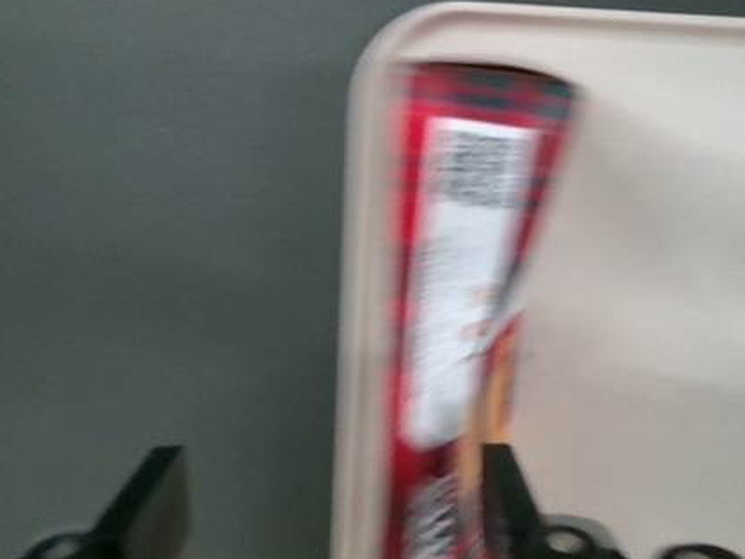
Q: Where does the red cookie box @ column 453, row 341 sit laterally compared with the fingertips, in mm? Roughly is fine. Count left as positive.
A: -29
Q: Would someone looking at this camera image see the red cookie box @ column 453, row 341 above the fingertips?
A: yes
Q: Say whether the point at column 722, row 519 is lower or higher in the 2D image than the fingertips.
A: lower
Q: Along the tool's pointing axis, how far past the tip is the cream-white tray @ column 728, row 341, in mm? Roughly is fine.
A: 94
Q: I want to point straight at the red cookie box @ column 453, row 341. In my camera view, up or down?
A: up
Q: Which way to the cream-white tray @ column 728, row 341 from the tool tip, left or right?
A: right
